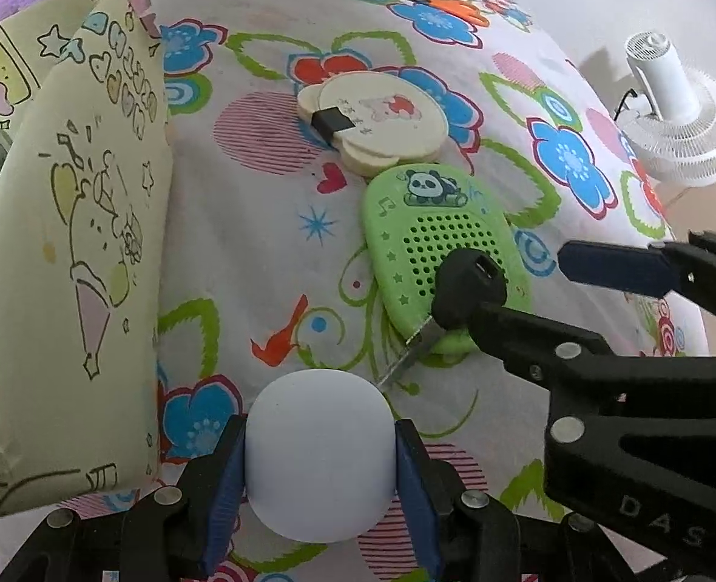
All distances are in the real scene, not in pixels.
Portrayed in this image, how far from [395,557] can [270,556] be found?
0.156 feet

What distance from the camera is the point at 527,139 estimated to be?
0.217m

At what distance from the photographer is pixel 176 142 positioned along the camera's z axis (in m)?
0.161

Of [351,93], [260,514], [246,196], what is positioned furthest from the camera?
[351,93]

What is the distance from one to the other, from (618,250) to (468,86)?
0.540ft

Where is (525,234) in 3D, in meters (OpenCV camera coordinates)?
(0.089, -0.031, 0.183)

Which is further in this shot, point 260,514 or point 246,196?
point 246,196

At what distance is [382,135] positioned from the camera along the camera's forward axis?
0.176 m

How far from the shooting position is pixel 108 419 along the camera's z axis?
0.221ft

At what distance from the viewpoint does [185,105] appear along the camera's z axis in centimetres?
17.2

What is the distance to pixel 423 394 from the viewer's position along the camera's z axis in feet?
0.462

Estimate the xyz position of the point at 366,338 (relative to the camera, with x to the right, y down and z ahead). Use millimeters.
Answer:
(4, 18, 145)

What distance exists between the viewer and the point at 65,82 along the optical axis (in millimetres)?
53

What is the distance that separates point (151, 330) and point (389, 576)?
12.7 cm

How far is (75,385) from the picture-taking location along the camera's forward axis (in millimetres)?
54

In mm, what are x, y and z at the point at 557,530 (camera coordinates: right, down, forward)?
(49, 53, 65)

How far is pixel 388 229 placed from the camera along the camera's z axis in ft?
0.512

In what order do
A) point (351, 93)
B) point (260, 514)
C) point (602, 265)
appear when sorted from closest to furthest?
1. point (260, 514)
2. point (602, 265)
3. point (351, 93)

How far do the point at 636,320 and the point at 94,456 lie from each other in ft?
0.861

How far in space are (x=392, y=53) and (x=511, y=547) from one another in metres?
0.276

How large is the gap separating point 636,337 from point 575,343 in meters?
0.149

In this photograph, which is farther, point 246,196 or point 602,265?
point 246,196

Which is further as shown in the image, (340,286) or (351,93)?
(351,93)
